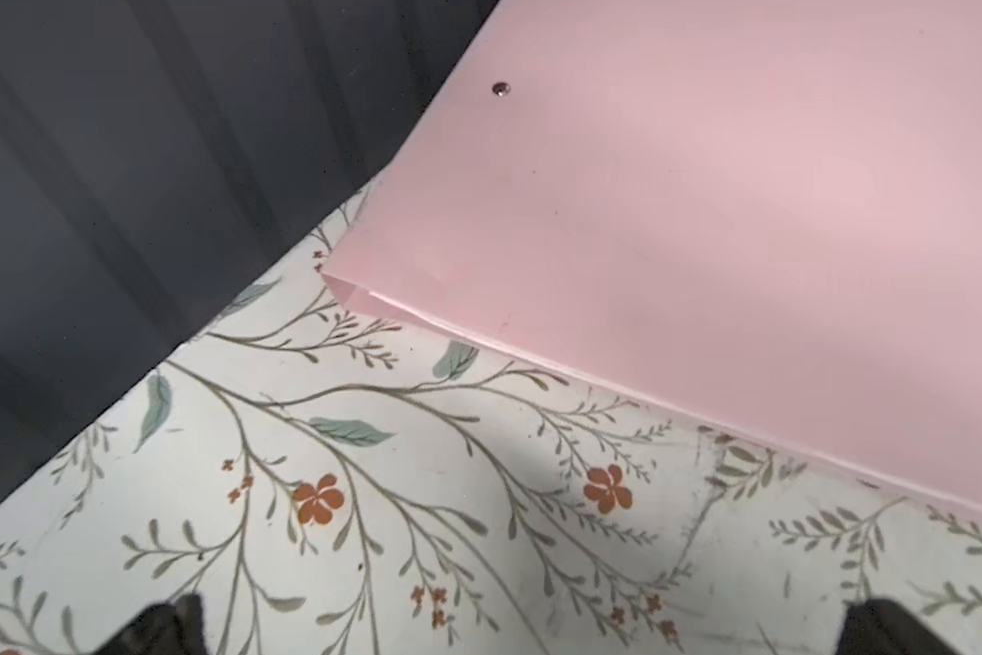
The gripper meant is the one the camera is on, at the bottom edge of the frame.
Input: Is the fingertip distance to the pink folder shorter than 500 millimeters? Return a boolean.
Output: true
